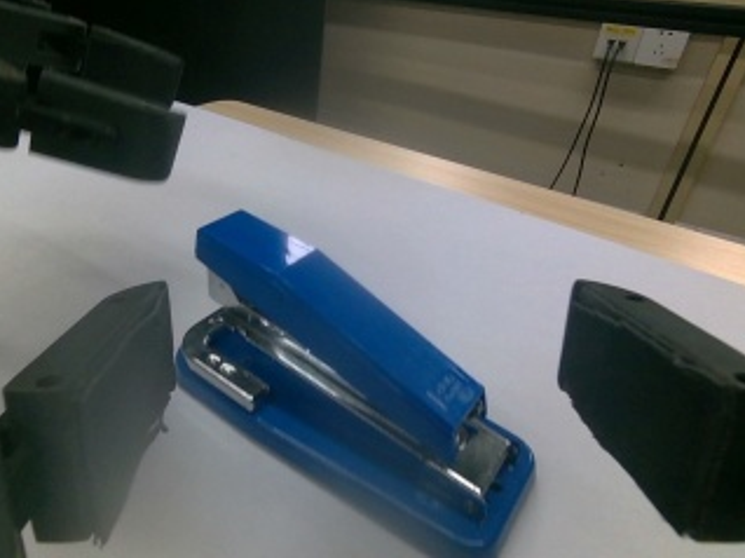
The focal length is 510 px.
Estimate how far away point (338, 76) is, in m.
1.564
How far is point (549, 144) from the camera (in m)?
1.311
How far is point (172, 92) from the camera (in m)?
0.233
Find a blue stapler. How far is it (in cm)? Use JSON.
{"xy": [303, 362], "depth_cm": 17.4}
